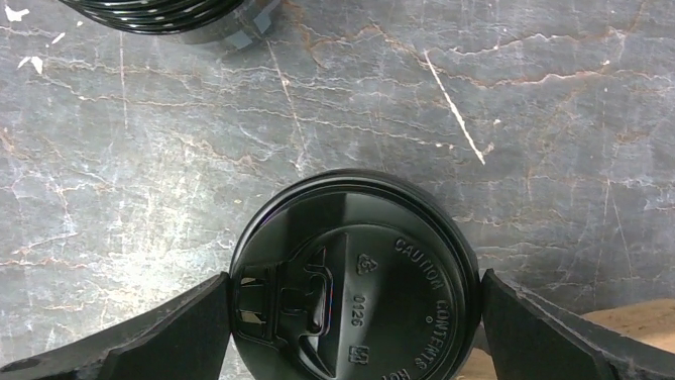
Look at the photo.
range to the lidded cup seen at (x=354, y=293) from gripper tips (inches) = 0.2
